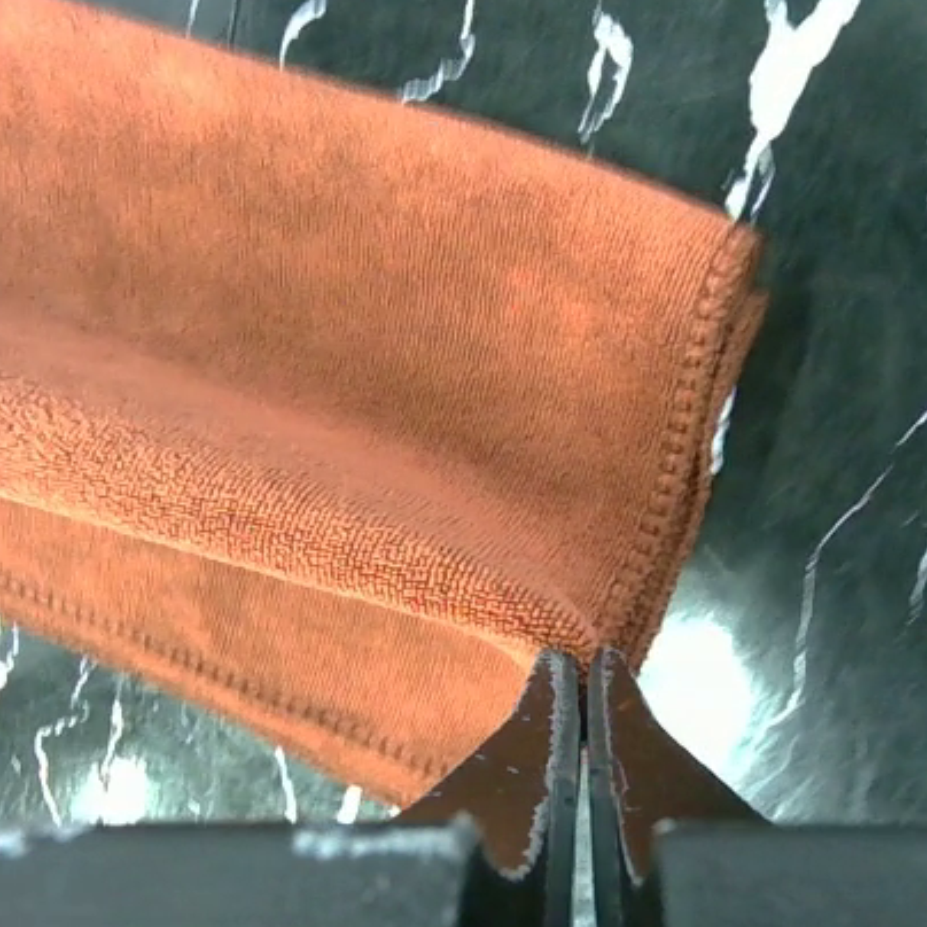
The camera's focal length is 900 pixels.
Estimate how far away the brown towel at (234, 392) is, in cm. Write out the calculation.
Actual span ≈ 15.8 cm
Edges: (151, 678), (325, 86)
Apparent span = √((325 − 151)² + (678 − 86)²) = 617 px
Depth = focal length × actual span / apparent span = 900 × 15.8 / 617 = 23.0 cm
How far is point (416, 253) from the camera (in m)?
0.201
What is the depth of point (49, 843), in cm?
3.4
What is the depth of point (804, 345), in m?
0.193
